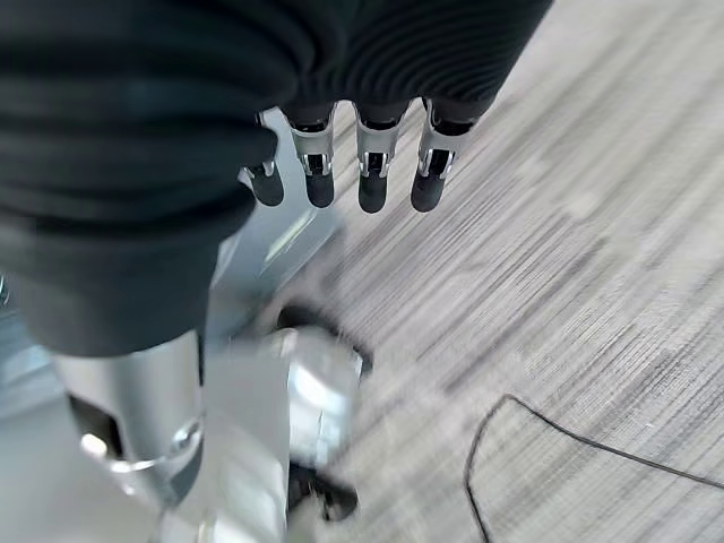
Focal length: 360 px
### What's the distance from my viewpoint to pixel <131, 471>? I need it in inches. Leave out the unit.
2.8

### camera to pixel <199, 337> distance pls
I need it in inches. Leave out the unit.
2.7

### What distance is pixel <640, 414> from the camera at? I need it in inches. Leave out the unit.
22.0

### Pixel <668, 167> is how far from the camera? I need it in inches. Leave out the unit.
23.8

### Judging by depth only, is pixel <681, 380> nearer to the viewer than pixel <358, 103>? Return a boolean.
false

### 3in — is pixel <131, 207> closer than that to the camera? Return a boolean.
true

